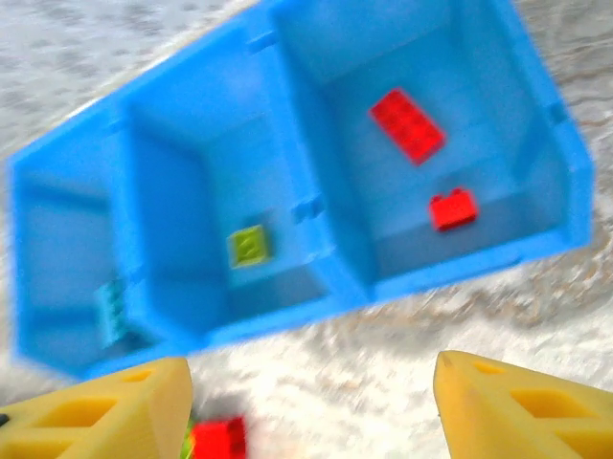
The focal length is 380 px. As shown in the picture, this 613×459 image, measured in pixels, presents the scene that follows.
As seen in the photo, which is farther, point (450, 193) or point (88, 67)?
point (88, 67)

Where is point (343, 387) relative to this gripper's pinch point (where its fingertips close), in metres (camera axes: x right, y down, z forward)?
(0.030, 0.103, 0.232)

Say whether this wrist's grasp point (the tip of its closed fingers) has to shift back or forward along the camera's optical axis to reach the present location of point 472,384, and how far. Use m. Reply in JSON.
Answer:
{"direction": "back", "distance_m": 0.020}

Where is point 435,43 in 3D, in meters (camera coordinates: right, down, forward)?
(0.115, -0.169, 0.335)

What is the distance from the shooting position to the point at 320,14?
0.293 metres

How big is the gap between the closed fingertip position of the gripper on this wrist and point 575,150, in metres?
0.181

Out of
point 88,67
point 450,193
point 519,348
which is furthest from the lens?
point 88,67

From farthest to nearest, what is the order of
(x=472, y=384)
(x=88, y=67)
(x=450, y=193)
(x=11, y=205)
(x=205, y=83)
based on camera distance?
(x=88, y=67) > (x=11, y=205) > (x=205, y=83) > (x=450, y=193) > (x=472, y=384)

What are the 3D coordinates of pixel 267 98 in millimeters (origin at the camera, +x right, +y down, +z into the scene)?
(-29, -94, 266)

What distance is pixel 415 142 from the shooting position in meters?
0.314

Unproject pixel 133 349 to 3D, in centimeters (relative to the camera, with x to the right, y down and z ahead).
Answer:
(-18.8, 12.9, 40.1)

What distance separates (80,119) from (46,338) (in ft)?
0.688

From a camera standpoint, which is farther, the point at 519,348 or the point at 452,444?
the point at 519,348

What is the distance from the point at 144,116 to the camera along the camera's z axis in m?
0.348

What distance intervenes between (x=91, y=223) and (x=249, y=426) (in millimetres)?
292

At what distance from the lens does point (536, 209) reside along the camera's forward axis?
27.0 centimetres

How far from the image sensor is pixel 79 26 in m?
0.441

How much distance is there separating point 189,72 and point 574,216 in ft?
0.989

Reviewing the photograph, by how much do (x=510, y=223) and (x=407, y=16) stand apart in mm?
193

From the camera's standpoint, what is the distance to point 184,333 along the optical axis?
1.000 ft

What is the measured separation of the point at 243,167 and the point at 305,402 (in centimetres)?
23.9

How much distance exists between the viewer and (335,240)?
0.769 feet

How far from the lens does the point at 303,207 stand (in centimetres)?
24.1

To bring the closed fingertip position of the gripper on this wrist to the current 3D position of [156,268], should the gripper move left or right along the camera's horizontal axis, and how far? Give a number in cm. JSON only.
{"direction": "left", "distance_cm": 12.3}

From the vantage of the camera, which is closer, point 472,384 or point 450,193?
point 472,384

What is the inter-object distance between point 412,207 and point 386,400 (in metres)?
0.163

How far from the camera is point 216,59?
310 mm
